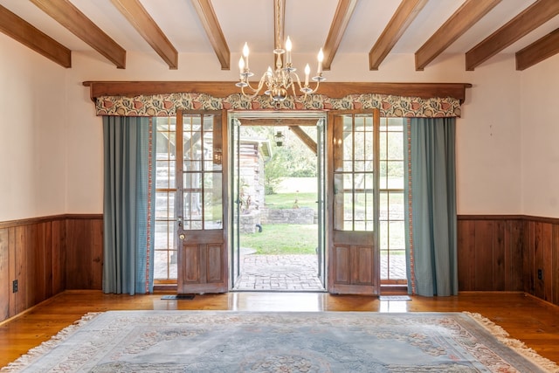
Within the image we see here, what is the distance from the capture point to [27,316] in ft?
12.6

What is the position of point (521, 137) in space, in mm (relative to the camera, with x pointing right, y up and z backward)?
(2993, 606, -4656)

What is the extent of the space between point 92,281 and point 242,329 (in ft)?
7.65

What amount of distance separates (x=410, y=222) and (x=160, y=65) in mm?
3672

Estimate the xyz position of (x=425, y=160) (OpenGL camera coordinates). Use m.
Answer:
(1.78, 0.32, -4.57)

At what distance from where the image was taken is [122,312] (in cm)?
396

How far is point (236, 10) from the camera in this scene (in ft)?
11.7

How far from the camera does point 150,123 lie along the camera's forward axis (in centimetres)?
466

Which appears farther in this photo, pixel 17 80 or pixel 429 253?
pixel 429 253

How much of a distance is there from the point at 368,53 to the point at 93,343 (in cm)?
432

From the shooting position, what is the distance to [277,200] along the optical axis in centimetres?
1221

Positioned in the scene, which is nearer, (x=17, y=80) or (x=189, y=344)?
(x=189, y=344)

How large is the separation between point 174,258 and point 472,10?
4.28 m

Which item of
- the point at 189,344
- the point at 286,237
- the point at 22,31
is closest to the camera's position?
the point at 189,344

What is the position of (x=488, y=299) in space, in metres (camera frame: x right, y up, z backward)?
(2.47, -1.33, -4.45)

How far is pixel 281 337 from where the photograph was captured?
10.8 feet

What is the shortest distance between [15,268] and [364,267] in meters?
3.80

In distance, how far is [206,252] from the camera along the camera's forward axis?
181 inches

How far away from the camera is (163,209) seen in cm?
489

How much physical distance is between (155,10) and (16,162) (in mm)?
2093

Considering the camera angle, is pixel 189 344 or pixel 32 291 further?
pixel 32 291

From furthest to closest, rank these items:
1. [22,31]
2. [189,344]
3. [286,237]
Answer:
[286,237] → [22,31] → [189,344]

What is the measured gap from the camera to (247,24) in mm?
3898
